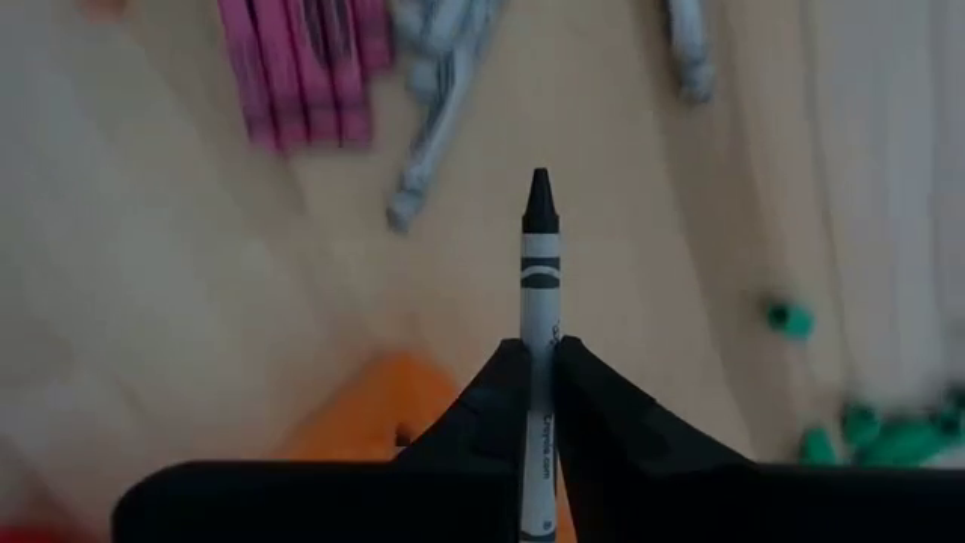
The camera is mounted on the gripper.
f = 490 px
Assuming the camera doesn't move, which way should the magenta crayon near (279,55) be pushed sideways so it sits in the horizontal centre of the image?
Right
If the magenta crayon near (279,55) stays put, which way does the grey crayon near (540,219) go to reach it, right or left?
Left
On screen, must the pink crayon near (312,95) move down or up to reach the grey crayon near (540,219)?
Down
Using the grey crayon near (540,219) as the anchor, say whether the pink crayon near (312,95) is right or left of it in the image.
Left
Would the fingertips undershoot the pink crayon near (312,95) if the gripper advanced 20 mm? Answer yes or no.
Yes
Measured from the magenta crayon near (279,55), is the grey crayon near (540,219) up or down in the camera frame?
Down
